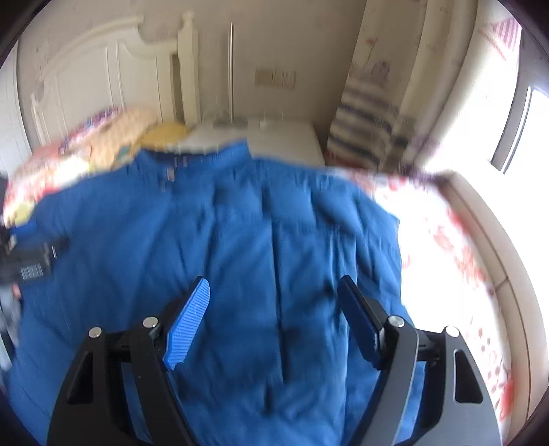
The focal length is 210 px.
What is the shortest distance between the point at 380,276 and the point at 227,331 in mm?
113

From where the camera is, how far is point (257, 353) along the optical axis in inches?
3.77

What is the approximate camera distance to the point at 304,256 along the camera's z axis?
139 mm

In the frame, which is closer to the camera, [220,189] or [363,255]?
[363,255]

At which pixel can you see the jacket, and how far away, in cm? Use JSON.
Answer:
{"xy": [240, 223], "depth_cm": 16.0}

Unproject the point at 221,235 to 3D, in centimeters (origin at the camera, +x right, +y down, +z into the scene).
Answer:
(-3.7, 0.7, 14.7)

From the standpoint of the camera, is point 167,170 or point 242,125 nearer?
point 167,170

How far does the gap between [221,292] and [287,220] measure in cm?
7.9

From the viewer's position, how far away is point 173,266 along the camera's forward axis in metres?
0.128

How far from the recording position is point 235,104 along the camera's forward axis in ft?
2.651

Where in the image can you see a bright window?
(524, 130)

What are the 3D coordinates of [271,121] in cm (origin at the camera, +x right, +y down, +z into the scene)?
(-1.1, -44.0, 81.9)

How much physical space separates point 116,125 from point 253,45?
0.657 metres

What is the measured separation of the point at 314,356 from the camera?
0.316ft

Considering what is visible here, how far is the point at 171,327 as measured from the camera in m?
0.068

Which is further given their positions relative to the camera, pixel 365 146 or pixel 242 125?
pixel 242 125

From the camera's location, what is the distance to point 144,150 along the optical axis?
0.282m

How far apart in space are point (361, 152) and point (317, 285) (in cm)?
60.2

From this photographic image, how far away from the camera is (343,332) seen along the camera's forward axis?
0.349ft

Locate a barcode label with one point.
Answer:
[32,272]
